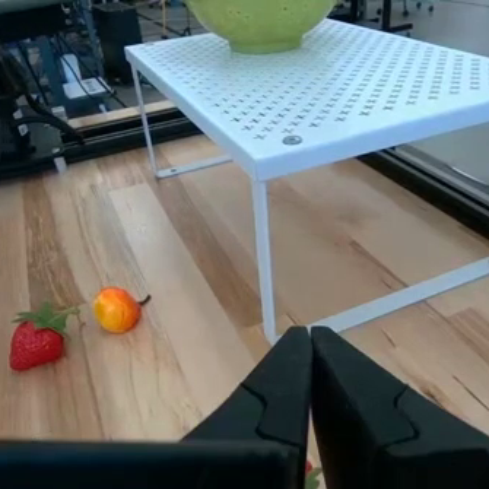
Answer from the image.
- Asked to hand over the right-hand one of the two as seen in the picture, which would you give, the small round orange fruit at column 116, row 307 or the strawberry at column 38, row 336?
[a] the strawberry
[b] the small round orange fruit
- b
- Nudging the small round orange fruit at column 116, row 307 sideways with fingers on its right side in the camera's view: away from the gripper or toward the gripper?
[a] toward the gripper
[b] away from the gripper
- b
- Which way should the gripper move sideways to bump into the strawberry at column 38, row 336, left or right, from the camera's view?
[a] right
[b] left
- b
